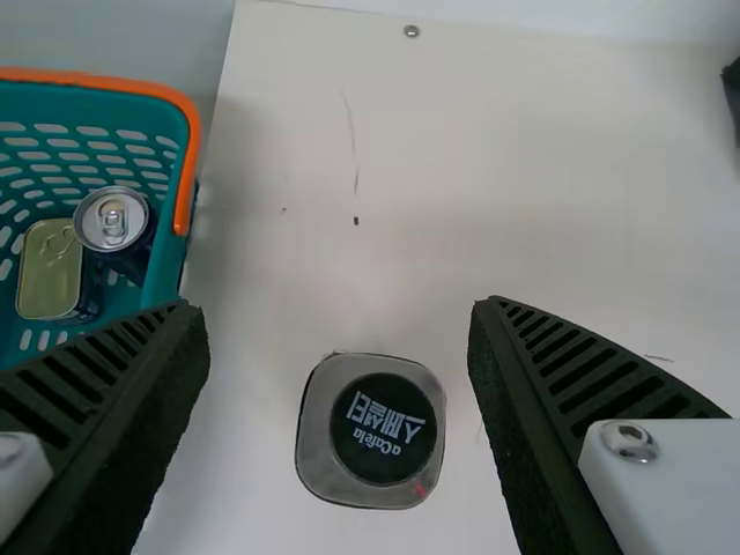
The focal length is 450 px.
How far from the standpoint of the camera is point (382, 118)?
40.1 cm

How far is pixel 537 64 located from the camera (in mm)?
434

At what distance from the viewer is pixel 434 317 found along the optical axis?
0.344 metres

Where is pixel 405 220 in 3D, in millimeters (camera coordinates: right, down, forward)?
(29, -41, 370)

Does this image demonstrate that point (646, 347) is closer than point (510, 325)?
No

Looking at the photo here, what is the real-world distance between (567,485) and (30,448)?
0.078 metres

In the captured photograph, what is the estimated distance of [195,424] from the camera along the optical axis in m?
0.308

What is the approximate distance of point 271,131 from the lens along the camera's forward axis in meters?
0.389

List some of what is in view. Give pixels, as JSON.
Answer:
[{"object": "black bottle lid", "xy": [384, 428]}]

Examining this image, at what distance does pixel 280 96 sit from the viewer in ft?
1.315

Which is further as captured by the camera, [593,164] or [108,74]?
[108,74]

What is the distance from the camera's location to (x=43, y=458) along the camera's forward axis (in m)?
0.064

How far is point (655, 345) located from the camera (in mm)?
349

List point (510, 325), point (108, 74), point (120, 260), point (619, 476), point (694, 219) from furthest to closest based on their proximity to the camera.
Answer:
point (108, 74), point (694, 219), point (120, 260), point (510, 325), point (619, 476)

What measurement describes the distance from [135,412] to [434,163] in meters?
0.345

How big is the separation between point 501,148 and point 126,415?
0.383 metres

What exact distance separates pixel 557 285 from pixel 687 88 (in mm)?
261

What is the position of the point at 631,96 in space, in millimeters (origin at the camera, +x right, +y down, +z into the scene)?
(252, -167, 430)
